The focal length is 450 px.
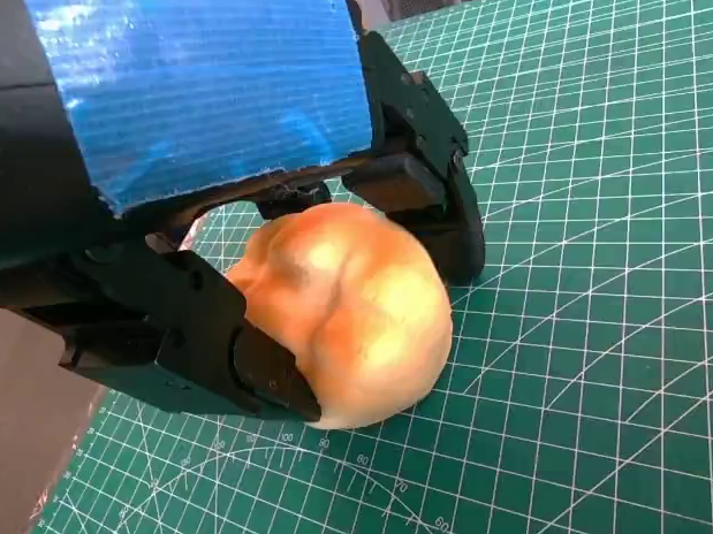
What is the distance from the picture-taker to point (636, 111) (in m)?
0.172

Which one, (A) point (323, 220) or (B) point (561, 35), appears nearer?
(A) point (323, 220)

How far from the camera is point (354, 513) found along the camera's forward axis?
13.6 cm

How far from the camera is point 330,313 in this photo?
120 mm

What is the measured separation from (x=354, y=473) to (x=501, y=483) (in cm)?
4.6

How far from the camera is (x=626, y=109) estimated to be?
0.574 feet

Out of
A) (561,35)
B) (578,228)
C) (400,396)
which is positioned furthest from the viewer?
(561,35)

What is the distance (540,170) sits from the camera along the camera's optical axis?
0.177 m

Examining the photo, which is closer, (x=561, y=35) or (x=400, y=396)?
(x=400, y=396)

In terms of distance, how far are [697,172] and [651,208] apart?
0.064ft

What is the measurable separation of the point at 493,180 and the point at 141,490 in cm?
18.8

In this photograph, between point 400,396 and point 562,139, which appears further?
point 562,139

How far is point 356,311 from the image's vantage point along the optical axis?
118 mm

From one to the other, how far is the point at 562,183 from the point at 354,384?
0.113 meters

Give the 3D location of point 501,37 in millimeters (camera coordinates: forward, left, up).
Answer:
(235, -75, 120)

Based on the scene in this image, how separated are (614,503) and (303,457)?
93mm

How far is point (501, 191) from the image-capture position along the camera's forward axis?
17.9 centimetres

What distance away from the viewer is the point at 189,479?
0.553 feet

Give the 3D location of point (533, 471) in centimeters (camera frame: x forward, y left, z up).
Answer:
(12.2, -4.8, -5.6)

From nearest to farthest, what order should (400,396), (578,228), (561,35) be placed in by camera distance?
(400,396)
(578,228)
(561,35)

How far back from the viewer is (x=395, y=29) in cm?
28.8

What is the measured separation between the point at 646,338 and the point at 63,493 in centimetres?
23.3

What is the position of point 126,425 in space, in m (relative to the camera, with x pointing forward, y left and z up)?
(0.199, 0.103, -0.071)
